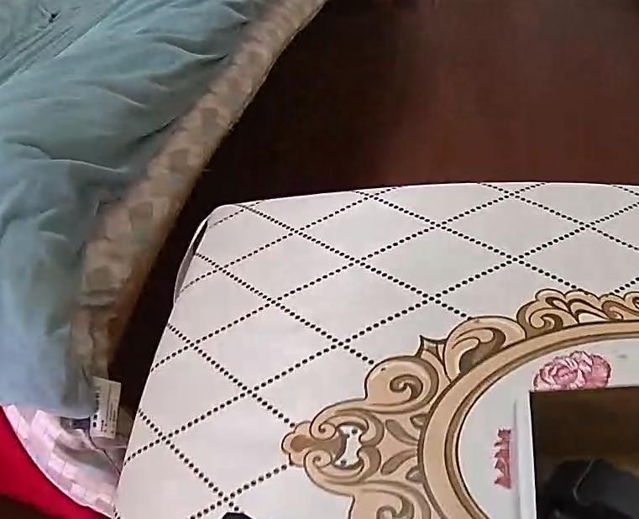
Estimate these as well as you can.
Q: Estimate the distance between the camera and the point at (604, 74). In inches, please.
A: 52.1
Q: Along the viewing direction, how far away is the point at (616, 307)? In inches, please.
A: 10.9
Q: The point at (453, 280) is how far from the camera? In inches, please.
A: 12.7
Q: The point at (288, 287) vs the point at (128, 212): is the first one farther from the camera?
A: No.
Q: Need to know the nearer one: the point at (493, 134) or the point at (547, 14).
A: point at (493, 134)
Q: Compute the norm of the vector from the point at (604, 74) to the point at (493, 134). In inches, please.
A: 20.3
